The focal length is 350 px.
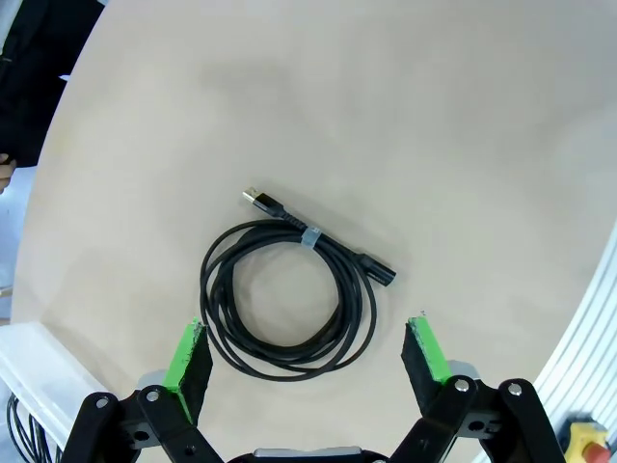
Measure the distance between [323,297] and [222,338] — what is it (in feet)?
0.33

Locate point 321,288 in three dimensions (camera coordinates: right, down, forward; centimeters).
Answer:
(1.2, 4.3, 29.3)

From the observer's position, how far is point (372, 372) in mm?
293

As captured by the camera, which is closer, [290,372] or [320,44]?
[320,44]

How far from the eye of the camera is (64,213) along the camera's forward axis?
0.33 metres

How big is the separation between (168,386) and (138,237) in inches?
9.83

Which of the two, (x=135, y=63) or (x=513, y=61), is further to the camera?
(x=135, y=63)

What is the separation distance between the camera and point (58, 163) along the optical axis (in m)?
0.32

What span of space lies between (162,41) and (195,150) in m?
0.13

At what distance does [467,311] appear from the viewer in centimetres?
27.6

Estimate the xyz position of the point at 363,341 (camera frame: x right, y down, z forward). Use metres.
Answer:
(0.046, 0.084, 0.273)

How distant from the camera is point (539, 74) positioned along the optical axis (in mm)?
245

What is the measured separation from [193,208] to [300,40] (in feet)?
0.59

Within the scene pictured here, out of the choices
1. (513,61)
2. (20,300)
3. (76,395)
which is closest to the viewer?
(513,61)

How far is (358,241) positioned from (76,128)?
324 millimetres

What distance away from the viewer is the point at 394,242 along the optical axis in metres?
0.28

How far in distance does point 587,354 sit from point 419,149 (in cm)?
44.4

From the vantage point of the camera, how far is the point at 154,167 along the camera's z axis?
305 mm

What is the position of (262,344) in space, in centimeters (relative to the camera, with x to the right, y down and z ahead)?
(-4.0, 9.5, 30.1)

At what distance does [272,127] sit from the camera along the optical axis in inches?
11.26

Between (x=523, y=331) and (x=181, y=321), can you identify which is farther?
(x=181, y=321)

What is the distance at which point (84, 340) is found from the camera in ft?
1.11

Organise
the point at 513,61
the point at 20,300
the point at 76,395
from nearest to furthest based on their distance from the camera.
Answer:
the point at 513,61 → the point at 76,395 → the point at 20,300
